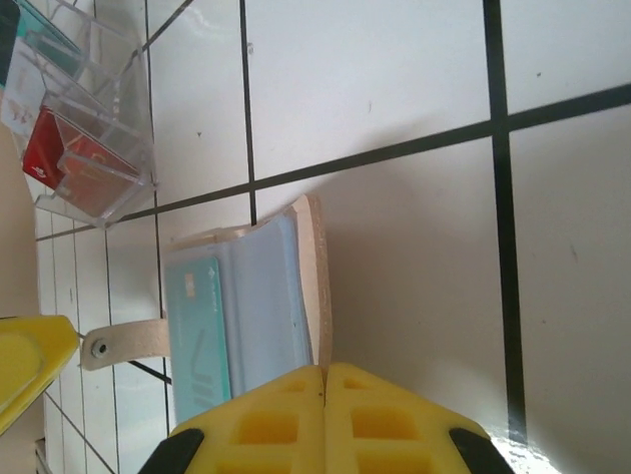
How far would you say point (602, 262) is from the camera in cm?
7.7

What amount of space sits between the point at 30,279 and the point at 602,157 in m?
0.685

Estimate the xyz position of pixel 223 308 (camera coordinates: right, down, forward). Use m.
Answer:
(-0.036, 0.028, 0.155)

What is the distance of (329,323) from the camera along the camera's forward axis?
10.3 centimetres

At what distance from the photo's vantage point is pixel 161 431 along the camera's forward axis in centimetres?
23.9

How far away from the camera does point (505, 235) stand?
90 millimetres

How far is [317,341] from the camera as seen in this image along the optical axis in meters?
0.100

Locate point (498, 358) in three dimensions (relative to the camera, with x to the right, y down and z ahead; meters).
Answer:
(0.043, 0.029, 0.092)

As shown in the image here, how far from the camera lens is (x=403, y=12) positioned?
0.356 feet

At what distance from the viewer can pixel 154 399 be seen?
24.5 centimetres

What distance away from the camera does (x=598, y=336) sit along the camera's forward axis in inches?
3.07

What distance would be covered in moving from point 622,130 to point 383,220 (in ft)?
0.191

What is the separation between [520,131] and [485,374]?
0.057 meters

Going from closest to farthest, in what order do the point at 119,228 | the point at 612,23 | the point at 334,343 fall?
the point at 612,23 → the point at 334,343 → the point at 119,228

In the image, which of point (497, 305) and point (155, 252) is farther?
point (155, 252)

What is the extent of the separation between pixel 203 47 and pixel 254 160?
7.1 cm
